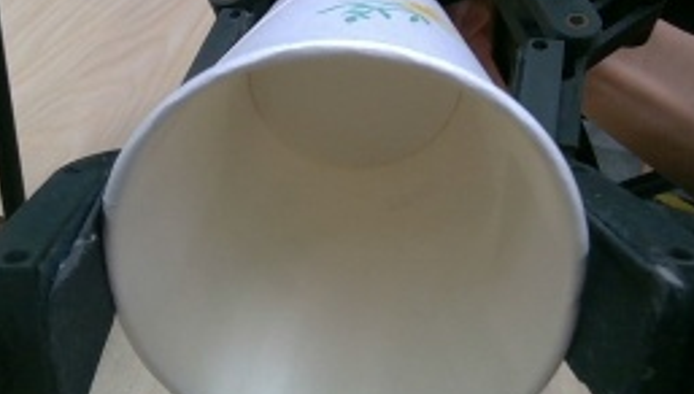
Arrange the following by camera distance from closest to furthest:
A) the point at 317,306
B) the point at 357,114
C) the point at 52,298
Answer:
the point at 52,298, the point at 317,306, the point at 357,114

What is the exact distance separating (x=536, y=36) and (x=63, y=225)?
0.11 metres

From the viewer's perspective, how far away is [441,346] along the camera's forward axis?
0.315ft

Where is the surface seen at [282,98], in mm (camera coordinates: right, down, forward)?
(-16, -24, 138)

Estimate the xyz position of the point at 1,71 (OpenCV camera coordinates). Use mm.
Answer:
(-82, -30, 127)

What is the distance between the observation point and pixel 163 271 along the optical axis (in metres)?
0.09

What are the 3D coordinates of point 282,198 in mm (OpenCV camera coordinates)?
(-15, 0, 134)

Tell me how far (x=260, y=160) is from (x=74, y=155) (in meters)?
0.14

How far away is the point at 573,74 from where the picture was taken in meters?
0.14

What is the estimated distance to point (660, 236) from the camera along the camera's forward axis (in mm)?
79

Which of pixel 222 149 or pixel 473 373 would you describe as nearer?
pixel 473 373

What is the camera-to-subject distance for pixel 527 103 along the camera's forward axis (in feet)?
0.41

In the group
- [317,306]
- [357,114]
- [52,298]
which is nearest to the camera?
[52,298]

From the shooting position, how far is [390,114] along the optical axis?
0.449 feet

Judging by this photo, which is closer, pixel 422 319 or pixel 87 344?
pixel 87 344

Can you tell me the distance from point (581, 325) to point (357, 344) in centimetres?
3.5

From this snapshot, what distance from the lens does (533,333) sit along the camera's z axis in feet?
0.28

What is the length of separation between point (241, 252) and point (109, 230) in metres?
0.04

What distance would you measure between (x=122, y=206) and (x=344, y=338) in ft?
0.15

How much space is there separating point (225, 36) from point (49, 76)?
189mm

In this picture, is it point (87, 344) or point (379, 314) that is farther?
point (379, 314)

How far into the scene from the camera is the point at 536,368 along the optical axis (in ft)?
0.28

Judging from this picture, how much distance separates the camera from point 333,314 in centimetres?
10.6
